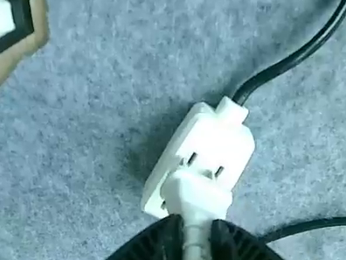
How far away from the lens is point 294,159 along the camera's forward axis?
16.6cm

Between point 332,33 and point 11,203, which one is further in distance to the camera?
point 11,203

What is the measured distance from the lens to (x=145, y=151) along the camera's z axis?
0.562 ft

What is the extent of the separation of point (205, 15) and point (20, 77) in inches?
2.99

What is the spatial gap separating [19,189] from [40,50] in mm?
63

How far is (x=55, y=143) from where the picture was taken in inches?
6.86

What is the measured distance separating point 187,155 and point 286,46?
2.23 inches

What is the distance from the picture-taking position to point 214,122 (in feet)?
0.49

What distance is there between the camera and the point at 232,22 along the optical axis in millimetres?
150

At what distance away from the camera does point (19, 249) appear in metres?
0.20

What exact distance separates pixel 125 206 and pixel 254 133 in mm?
68

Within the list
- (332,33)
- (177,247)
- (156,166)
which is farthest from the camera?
(156,166)

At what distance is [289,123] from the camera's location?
0.16 meters

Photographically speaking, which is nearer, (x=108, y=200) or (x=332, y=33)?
(x=332, y=33)

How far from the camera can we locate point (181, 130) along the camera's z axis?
15.7 centimetres

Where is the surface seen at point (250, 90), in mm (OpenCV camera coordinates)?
(30, -15, 153)

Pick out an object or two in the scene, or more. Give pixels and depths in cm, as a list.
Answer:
- white two-prong plug (198, 199): 13.4 cm
- outlet socket (210, 142): 15.1 cm

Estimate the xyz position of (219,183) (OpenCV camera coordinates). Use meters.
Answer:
(0.018, 0.021, 0.151)
